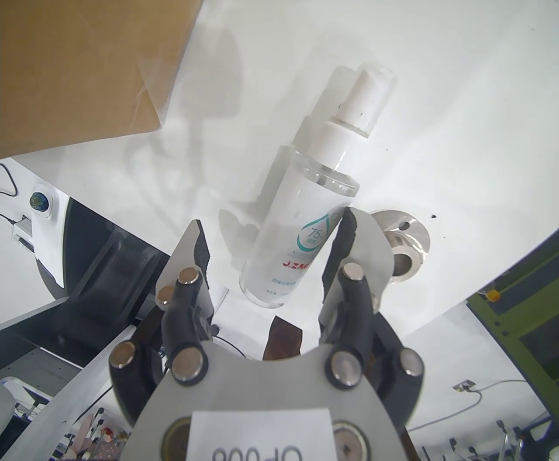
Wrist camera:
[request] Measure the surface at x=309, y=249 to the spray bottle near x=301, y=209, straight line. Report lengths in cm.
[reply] About 2.5 cm
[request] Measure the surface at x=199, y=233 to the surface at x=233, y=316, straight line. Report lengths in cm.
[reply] About 113.3 cm
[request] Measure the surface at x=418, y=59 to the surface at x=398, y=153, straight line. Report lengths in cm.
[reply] About 4.9 cm
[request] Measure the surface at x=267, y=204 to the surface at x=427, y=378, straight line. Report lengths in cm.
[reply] About 171.7 cm
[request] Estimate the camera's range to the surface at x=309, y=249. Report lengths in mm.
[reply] About 117 mm
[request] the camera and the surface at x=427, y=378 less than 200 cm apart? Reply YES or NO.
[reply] YES
